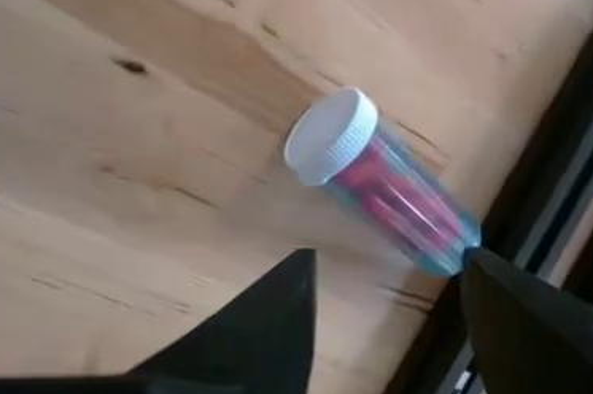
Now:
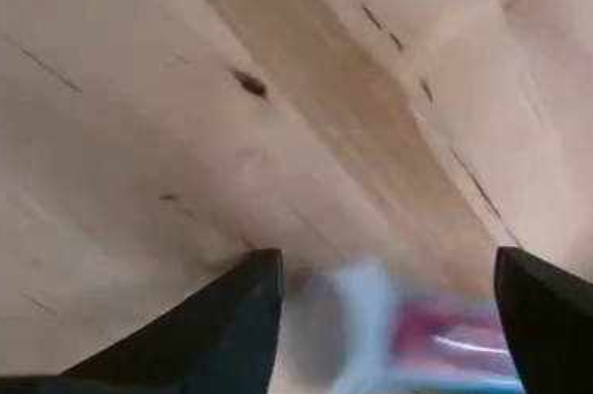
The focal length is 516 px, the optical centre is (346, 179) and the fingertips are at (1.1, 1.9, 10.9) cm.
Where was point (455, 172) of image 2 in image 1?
[324, 85]
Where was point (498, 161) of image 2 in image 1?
[361, 67]
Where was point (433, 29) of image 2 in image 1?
out of view
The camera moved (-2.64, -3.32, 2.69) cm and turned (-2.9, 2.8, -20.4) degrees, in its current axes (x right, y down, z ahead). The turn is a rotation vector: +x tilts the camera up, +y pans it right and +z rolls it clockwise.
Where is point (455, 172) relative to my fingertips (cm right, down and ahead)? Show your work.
Match in image 1: (324, 85)
Lens distortion: small
Without the rotation = (324, 85) rotated by (2.9, -2.8, 20.4) degrees = (338, 52)
Shift in y = 52 - 172 = -120 px
Pixels from centre = 52 - 179 = -127 px
Depth = (focal length * move down - pixels from centre * move ahead) / shift = (516 * (-3.32) - (-127) * 2.69) / (-120) = (-1713.12 - (-341.63)) / (-120) = -1371.49 / (-120) = 11.4 cm
Right of the camera = (x - centre x) * depth / focal length = (455 - 346) * 11.4 / 516 = 2.4 cm
Down from the camera = (y - centre y) * depth / focal length = (172 - 179) * 11.4 / 516 = -0.2 cm
From the fingertips = (right, down, depth) - fingertips = (2.4, -0.2, 11.4) - (1.1, 1.9, 10.9) = (1.3, -2.1, 0.5) cm
Between the fingers? maybe
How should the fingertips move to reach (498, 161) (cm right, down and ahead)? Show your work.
Match in image 1: (361, 67)
Lens distortion: small
Without the rotation = (361, 67) rotated by (2.9, -2.8, 20.4) degrees = (379, 48)
Shift in x = 379 - 498 = -119 px
Pixels from centre = 379 - 346 = 33 px
Depth = (focal length * move right - pixels from centre * move ahead) / shift = (516 * (-2.64) - 33 * 2.69) / (-119) = (-1362.24 - 88.77) / (-119) = -1451.01 / (-119) = 12.2 cm
Right of the camera = (x - centre x) * depth / focal length = (498 - 346) * 12.2 / 516 = 3.6 cm
Down from the camera = (y - centre y) * depth / focal length = (161 - 179) * 12.2 / 516 = -0.4 cm
From the fingertips = (right, down, depth) - fingertips = (3.6, -0.4, 12.2) - (1.1, 1.9, 10.9) = (2.5, -2.3, 1.3) cm
Between the fingers? no
